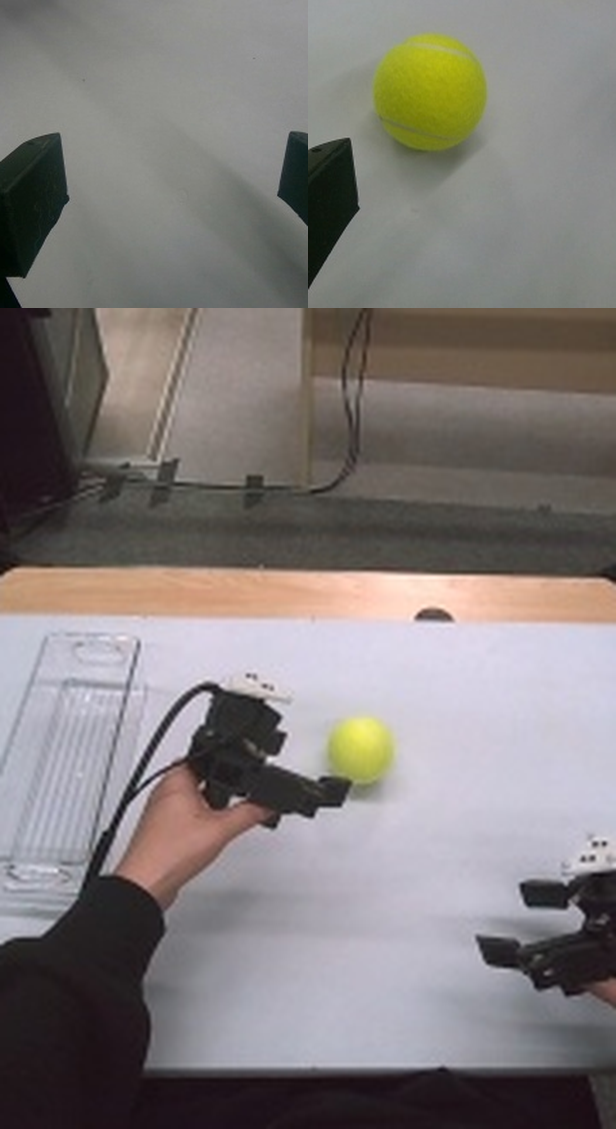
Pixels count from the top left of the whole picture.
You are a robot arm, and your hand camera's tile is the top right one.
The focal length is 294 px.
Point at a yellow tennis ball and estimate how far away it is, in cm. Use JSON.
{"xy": [430, 91], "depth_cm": 14.3}
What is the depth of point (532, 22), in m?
0.294
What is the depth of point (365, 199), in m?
0.169
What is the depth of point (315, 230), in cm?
7.2
